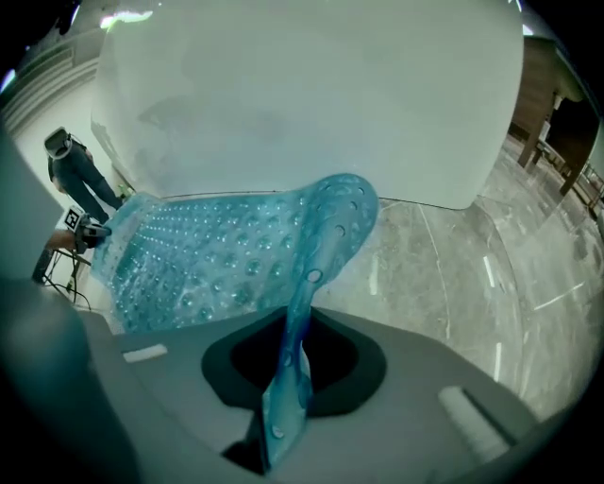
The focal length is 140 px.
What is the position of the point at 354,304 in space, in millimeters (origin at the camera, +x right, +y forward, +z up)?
(74, 174, -91)

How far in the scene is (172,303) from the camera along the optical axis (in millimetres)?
212

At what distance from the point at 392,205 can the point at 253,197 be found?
0.318 meters

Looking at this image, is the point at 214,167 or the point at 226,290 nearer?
the point at 226,290

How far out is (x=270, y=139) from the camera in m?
0.240

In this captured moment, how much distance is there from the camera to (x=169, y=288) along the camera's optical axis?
233 mm

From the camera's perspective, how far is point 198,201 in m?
0.410

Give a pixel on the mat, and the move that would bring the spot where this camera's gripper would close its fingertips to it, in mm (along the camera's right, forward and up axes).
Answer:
[218,254], offset (-151, 152, 18)

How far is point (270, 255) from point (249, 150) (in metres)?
0.226

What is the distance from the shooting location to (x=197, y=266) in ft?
0.827

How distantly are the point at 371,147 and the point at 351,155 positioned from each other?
36mm

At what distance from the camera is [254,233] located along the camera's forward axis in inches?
10.77

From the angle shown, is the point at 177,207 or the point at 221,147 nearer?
the point at 221,147

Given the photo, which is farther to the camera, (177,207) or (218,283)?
(177,207)

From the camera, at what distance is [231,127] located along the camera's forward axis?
0.233 m

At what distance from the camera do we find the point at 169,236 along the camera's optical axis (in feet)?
1.106

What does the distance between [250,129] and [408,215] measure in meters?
0.342

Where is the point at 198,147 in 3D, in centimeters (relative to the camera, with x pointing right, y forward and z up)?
(-25.8, 28.8, 22.8)
